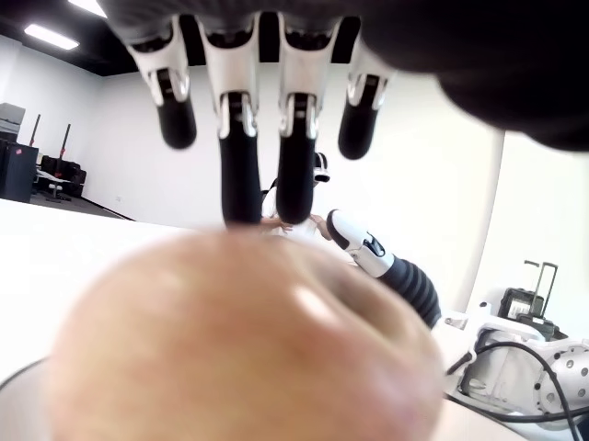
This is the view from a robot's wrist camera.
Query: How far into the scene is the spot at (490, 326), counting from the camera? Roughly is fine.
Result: Roughly 19 centimetres from the viewpoint.
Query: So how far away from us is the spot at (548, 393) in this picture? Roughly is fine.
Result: Looks like 14 centimetres.
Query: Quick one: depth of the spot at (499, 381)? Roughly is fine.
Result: 16 centimetres or so.
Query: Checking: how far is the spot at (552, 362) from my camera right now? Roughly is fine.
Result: 15 centimetres, roughly.
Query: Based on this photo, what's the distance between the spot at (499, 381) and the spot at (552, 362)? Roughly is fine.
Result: That's roughly 3 centimetres.
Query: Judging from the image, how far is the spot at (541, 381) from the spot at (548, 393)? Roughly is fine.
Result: Just about 1 centimetre.
